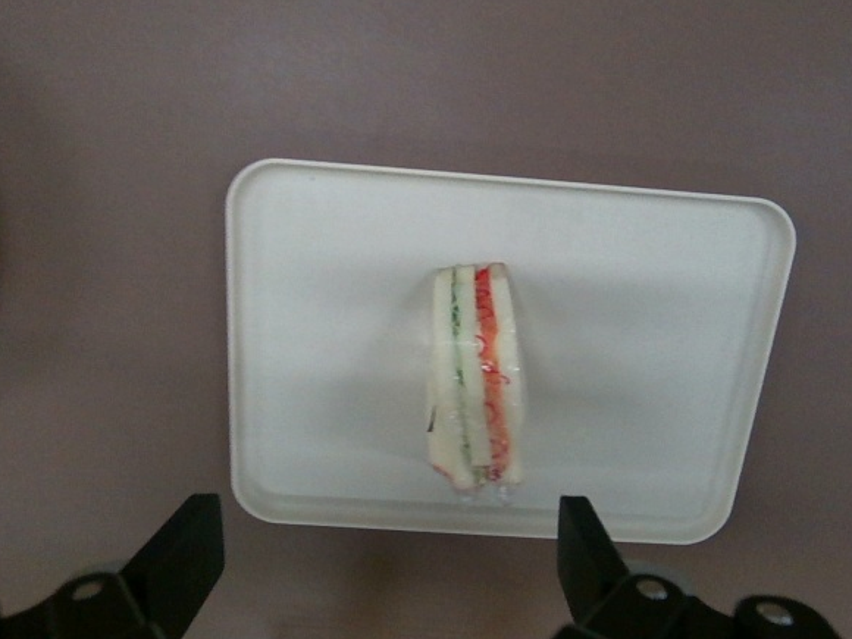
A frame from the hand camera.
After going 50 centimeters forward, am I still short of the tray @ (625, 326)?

no

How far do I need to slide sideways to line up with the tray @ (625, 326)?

The off-center distance of the tray @ (625, 326) from the gripper centerline is 14.6 centimeters right.

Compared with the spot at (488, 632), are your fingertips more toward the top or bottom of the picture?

The fingertips are closer to the top edge than the spot at (488, 632).

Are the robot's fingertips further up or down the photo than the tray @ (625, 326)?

The robot's fingertips are further down in the photo.

